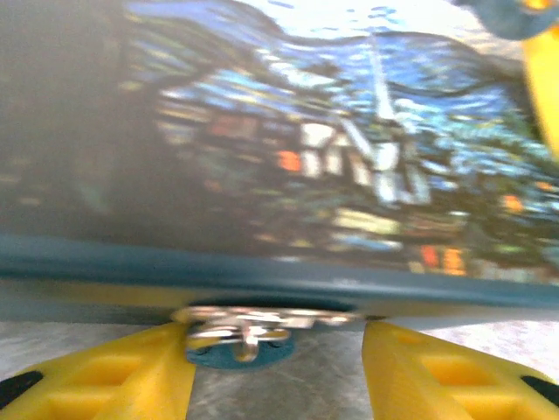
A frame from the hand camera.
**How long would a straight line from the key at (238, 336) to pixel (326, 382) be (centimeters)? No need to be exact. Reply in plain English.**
Close to 5 centimeters.

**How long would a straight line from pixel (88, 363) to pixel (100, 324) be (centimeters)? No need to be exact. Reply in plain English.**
Close to 2 centimeters.

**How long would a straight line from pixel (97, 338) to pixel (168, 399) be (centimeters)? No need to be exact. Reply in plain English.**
Close to 3 centimeters.

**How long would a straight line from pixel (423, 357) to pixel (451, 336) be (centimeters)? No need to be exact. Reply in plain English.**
Close to 7 centimeters.

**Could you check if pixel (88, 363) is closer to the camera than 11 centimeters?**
yep

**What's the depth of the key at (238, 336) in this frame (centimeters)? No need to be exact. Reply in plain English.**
About 7 centimeters.

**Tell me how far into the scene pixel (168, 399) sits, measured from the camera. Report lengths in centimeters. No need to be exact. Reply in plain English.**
The depth is 7 centimeters.

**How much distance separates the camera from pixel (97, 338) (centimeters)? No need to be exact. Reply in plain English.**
Its depth is about 9 centimeters.

